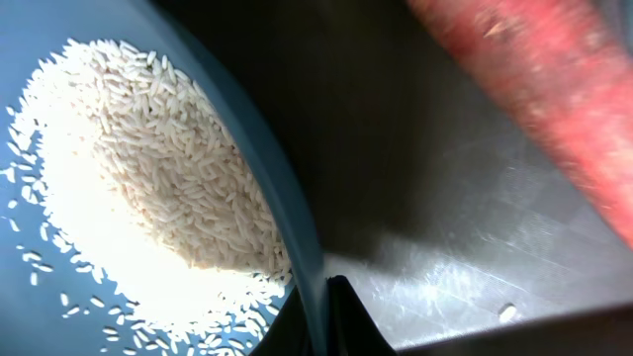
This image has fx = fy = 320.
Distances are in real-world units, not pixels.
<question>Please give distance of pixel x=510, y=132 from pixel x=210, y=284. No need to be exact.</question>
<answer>About 12 centimeters</answer>
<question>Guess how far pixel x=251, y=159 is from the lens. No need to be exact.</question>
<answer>About 11 centimeters</answer>
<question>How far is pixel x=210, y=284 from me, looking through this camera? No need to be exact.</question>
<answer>About 12 centimeters</answer>
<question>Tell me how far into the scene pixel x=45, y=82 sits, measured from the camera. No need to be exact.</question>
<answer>About 12 centimeters</answer>
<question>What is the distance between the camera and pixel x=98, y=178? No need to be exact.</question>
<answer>About 12 centimeters</answer>
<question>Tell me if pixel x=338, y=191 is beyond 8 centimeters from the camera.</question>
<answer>Yep</answer>
